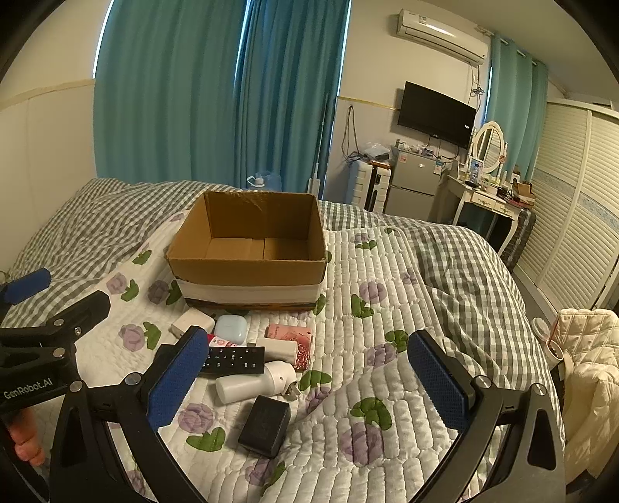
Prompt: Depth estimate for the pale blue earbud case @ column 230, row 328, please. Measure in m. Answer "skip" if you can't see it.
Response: 0.333 metres

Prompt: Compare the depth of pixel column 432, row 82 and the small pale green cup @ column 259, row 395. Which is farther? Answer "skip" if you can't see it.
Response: skip

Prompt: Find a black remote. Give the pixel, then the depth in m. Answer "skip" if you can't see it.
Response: column 236, row 359, 0.262 metres

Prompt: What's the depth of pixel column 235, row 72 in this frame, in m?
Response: 1.630 metres

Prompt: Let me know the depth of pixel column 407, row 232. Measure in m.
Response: 0.480 metres

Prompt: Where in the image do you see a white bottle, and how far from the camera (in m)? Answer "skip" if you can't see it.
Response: column 255, row 381, 0.248 metres

